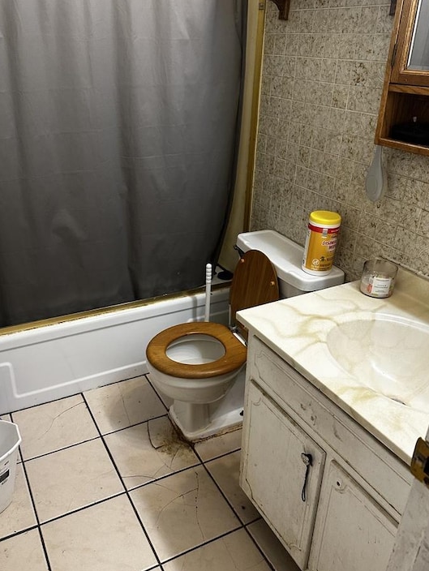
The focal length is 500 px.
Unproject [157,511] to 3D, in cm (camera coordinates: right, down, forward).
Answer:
(-19, 76, 170)

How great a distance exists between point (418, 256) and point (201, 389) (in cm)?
84

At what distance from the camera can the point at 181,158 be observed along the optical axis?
206 cm

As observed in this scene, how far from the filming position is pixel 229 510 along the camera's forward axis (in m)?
1.72

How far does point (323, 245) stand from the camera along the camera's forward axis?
1715 mm

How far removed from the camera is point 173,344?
205cm

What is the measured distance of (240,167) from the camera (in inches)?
89.0

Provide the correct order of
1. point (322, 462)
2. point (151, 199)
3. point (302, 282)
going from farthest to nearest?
1. point (151, 199)
2. point (302, 282)
3. point (322, 462)

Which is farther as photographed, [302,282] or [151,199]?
[151,199]

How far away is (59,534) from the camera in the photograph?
161 centimetres

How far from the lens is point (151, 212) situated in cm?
209

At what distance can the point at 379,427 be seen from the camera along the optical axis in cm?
102

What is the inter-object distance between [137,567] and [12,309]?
3.47ft

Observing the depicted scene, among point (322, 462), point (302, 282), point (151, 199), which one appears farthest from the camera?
point (151, 199)

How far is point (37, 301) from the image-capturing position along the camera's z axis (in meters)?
2.03

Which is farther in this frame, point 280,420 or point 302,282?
point 302,282

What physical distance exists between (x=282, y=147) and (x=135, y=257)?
0.76 m

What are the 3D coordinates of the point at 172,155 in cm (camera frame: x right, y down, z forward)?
(-17, -53, 204)

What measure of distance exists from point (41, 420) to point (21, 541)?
1.80 ft

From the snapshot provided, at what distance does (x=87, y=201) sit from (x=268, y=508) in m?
1.27

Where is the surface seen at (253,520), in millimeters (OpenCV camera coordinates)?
(129, 781, 1693)

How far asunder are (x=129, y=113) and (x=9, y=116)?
43cm

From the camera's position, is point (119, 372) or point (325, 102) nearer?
point (325, 102)
